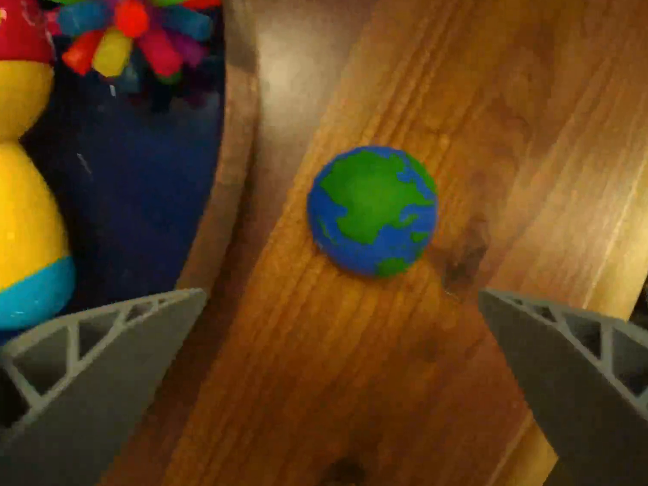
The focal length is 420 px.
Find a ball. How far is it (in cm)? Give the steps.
Position in the image: (373, 197)
Endpoints: (343, 268), (401, 150)
Apparent size = sqrt((401 - 343)^2 + (268 - 150)^2) = 131 px
Actual size: about 6.0 cm
Distance from the camera = focal length * actual size / apparent size = 420 * 6.0 / 131 = 19.2 cm
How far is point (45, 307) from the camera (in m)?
0.16
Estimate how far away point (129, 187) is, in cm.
20.7
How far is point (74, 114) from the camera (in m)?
0.20
